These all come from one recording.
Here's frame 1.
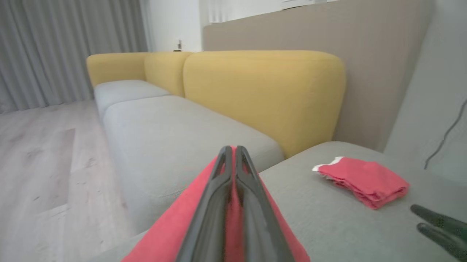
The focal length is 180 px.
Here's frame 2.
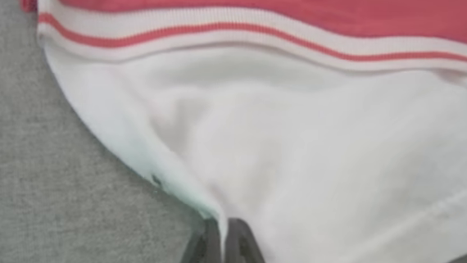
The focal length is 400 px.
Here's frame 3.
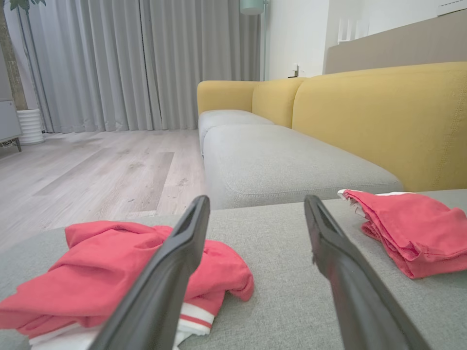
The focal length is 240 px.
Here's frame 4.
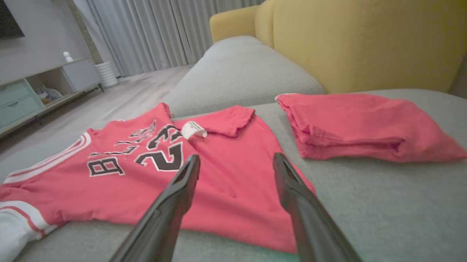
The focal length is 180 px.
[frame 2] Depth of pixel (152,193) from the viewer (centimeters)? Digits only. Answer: 11.1
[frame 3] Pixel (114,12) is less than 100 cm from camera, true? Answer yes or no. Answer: no
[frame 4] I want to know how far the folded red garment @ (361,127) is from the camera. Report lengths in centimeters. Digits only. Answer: 19.3
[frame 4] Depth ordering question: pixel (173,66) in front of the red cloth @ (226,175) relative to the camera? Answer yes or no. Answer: no
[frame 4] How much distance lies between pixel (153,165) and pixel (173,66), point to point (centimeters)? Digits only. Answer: 365.2
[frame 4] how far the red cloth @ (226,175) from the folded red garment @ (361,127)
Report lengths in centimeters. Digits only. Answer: 15.6
